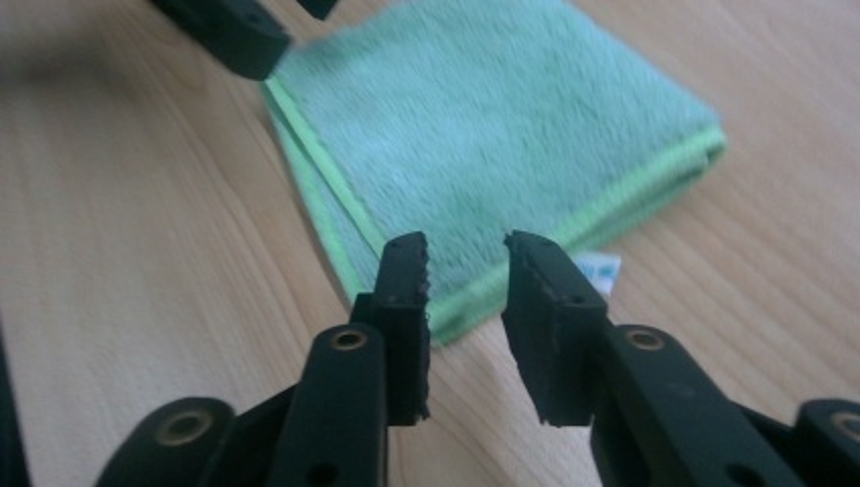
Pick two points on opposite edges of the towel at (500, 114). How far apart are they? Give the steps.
Physical span ≈ 12.7 cm
Edge pixels: (317, 231), (617, 41)
Span in pixels = √((617 − 317)² + (231 − 41)²) = 355 px
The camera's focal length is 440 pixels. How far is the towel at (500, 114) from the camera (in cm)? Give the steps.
Depth = focal length × physical span / span in pixels = 440 × 12.7 / 355 = 15.7 cm
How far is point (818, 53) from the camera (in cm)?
19.3
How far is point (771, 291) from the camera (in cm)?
14.3
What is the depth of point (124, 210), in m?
0.172
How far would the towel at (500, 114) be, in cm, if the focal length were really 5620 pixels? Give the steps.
Depth = focal length × physical span / span in pixels = 5620 × 12.7 / 355 = 201.1 cm
